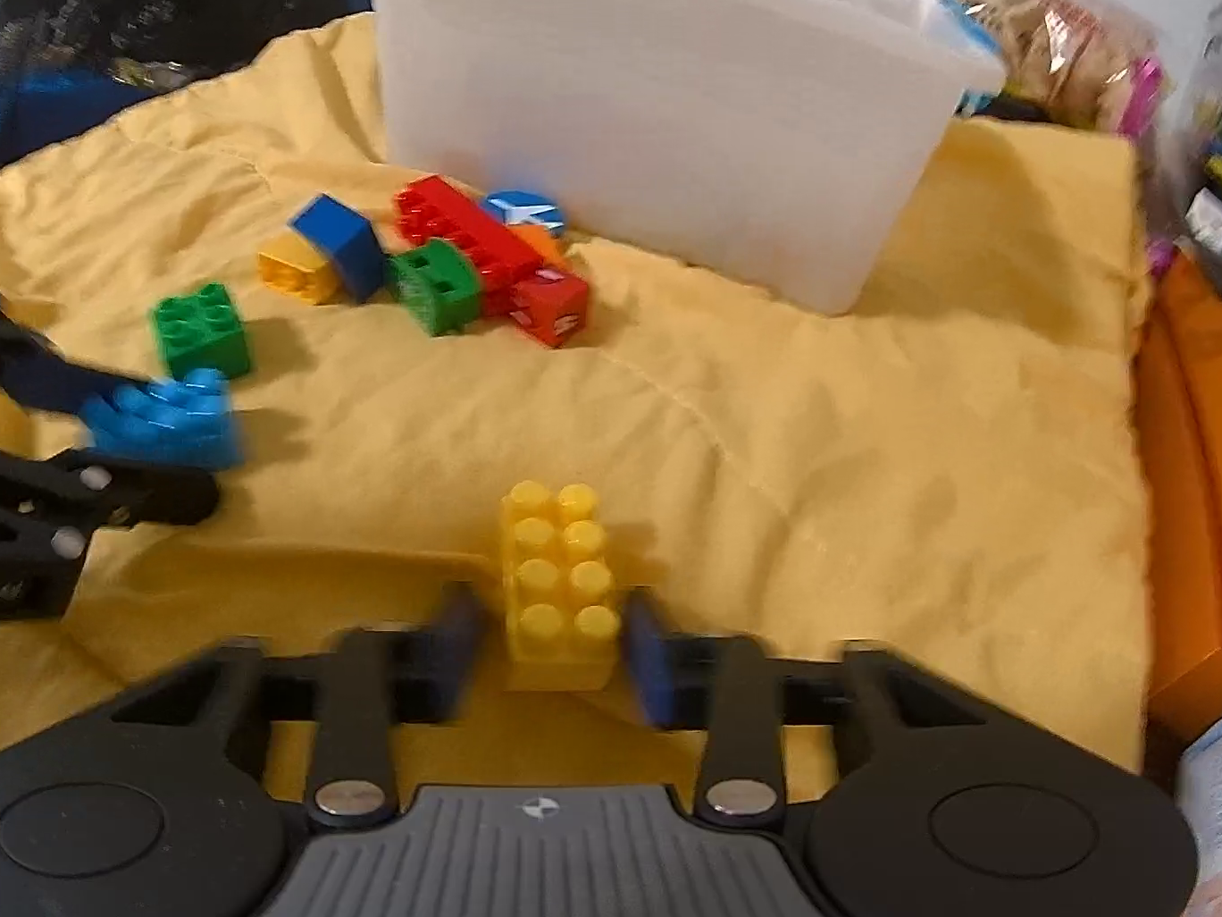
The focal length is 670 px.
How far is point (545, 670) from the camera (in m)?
0.133
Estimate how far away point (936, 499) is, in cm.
19.3
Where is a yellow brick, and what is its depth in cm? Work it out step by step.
Location: (560, 622)
Endpoints: (504, 588), (613, 583)
Size in pixels = √((613 - 504)² + (588 - 583)²) = 109 px
Real size ≈ 2.4 cm
Distance = focal length × real size / size in pixels = 670 × 2.4 / 109 = 14.8 cm
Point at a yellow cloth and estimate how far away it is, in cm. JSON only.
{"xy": [917, 473], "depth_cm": 20.0}
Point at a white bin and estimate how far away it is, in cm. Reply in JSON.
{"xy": [734, 102], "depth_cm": 21.2}
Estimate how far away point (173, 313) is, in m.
0.190
